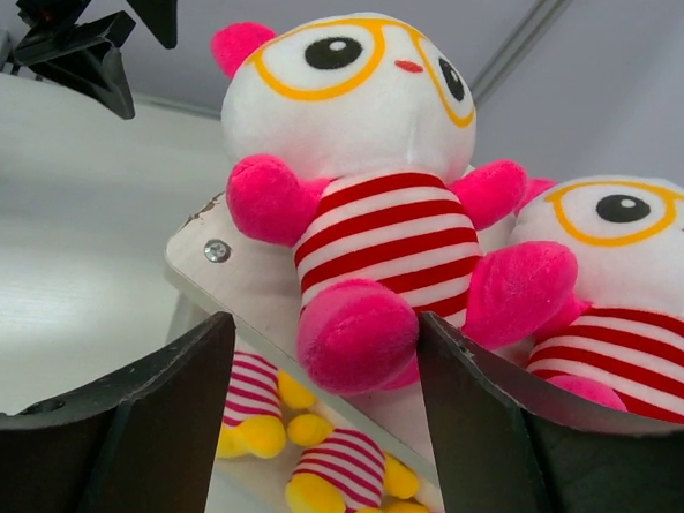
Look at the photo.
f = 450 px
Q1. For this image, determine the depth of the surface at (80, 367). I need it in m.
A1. About 0.461 meters.

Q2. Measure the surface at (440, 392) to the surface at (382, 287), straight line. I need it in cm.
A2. Roughly 3.9 centimeters.

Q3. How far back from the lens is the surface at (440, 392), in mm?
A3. The camera is 122 millimeters from the surface at (440, 392).

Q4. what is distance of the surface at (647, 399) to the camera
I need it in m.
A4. I'd estimate 0.177 meters.

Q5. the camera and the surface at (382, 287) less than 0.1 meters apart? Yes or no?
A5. no

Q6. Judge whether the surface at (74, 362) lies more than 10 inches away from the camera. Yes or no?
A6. yes

